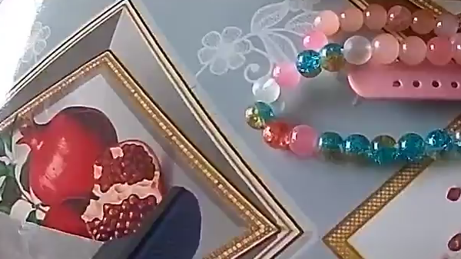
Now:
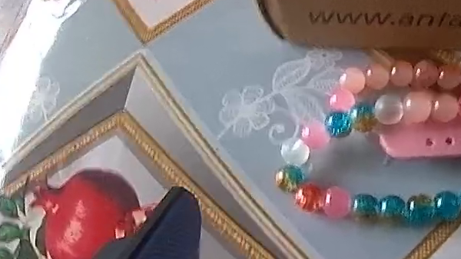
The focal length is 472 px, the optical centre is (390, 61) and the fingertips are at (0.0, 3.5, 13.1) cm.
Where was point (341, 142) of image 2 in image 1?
[311, 81]
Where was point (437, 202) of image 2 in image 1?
[402, 144]
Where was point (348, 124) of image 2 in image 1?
[317, 63]
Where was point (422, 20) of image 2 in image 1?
out of view
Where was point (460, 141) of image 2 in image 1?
[428, 84]
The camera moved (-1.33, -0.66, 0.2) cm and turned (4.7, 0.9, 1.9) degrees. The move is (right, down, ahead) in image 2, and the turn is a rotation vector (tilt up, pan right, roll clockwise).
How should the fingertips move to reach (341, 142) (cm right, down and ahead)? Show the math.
Match in image 1: (311, 81)
Lens distortion: small
Without the rotation = (311, 81) rotated by (-4.7, -0.9, -1.9) degrees = (304, 123)
Shift in x = 304 - 341 = -37 px
Pixels from centre = 304 - 390 = -86 px
Depth = (focal length × move right - pixels from centre × move ahead) / shift = (472 × (-1.33) - (-86) × 0.2) / (-37) = (-627.76 - (-17.2)) / (-37) = -610.56 / (-37) = 16.5 cm
Right of the camera = (x - centre x) × depth / focal length = (341 - 390) × 16.5 / 472 = -1.7 cm
Down from the camera = (y - centre y) × depth / focal length = (142 - 61) × 16.5 / 472 = 2.8 cm
Offset = (right, down, depth) - fingertips = (-1.7, 2.8, 16.5) - (0.0, 3.5, 13.1) = (-1.7, -0.7, 3.4) cm
Is that point where the fingertips would close? no
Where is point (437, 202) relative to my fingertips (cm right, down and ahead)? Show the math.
Match in image 1: (402, 144)
Lens distortion: small
Without the rotation = (402, 144) rotated by (-4.7, -0.9, -1.9) degrees = (398, 184)
Shift in x = 398 - 437 = -39 px
Pixels from centre = 398 - 390 = 8 px
Depth = (focal length × move right - pixels from centre × move ahead) / shift = (472 × (-1.33) - 8 × 0.2) / (-39) = (-627.76 - 1.6) / (-39) = -629.36 / (-39) = 16.1 cm
Right of the camera ≈ 1.7 cm
Down from the camera ≈ 5.0 cm
Offset = (right, down, depth) - fingertips = (1.7, 5.0, 16.1) - (0.0, 3.5, 13.1) = (1.7, 1.5, 3.0) cm
Is that point where the fingertips would close? no
